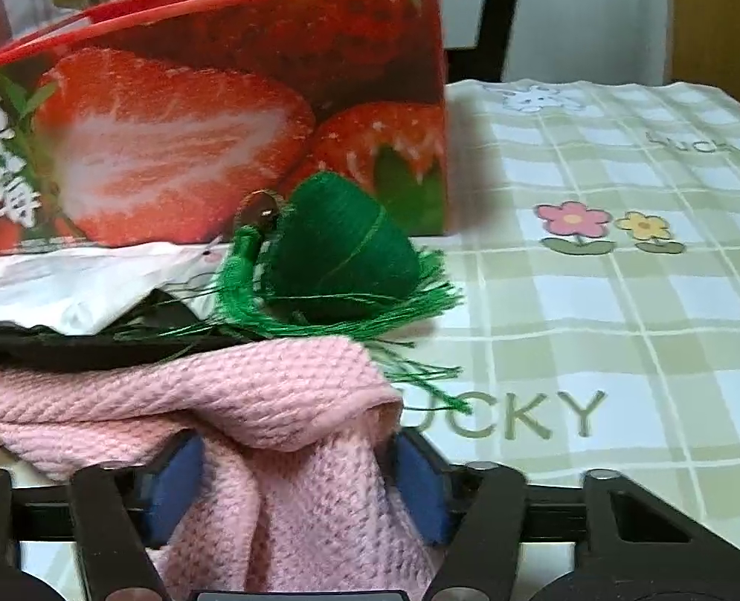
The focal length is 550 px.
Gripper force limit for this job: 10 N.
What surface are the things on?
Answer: They are on a table covered with a green and white checked tablecloth.
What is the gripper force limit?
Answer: 10 N
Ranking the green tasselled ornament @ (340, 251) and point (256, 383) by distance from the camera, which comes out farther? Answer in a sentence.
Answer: Comparing point (256, 383) and the green tasselled ornament @ (340, 251), the more distant object is the green tasselled ornament @ (340, 251).
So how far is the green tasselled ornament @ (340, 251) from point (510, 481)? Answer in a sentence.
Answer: As the crow flies, the green tasselled ornament @ (340, 251) to point (510, 481) is 12 centimeters.
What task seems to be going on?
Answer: The gripper seems to be grasping or moving a pink cloth on the table.
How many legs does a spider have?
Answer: Eight legs
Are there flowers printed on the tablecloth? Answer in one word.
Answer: Yes
